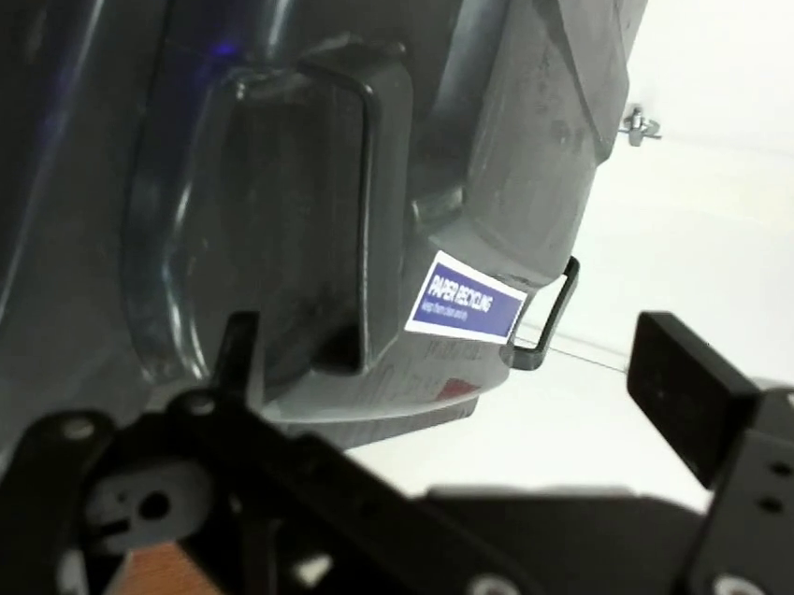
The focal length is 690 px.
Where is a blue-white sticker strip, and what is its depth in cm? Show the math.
Location: (466, 301)
Edge pixels: (455, 338), (482, 274)
Span in pixels = sqrt((482 - 455)^2 + (338 - 274)^2) = 69 px
Physical span ≈ 3.3 cm
Distance from the camera = focal length * physical span / span in pixels = 690 * 3.3 / 69 = 33.0 cm
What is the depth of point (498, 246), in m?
0.301
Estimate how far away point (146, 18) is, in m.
0.169
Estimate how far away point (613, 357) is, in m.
2.412
